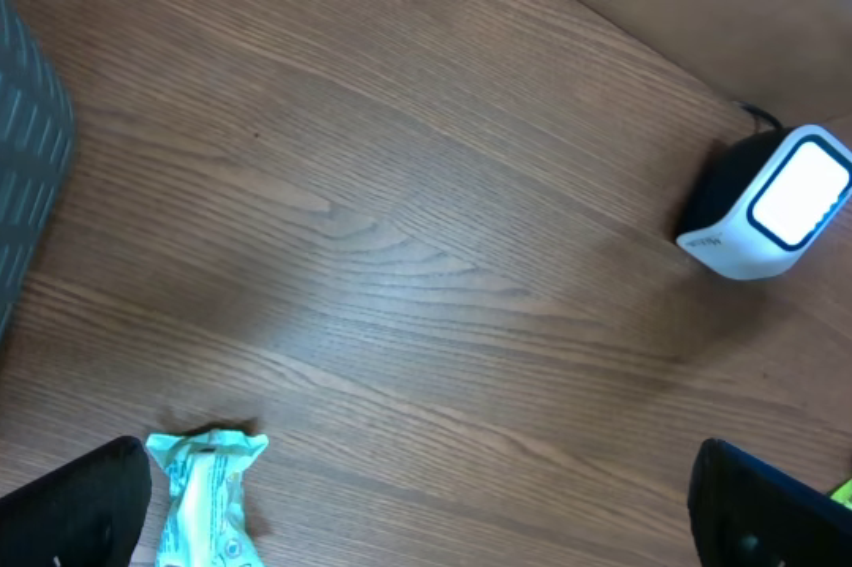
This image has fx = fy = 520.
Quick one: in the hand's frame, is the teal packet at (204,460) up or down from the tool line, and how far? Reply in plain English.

Go 18.1 cm down.

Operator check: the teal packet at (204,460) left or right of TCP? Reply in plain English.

Pretty sure it's left.

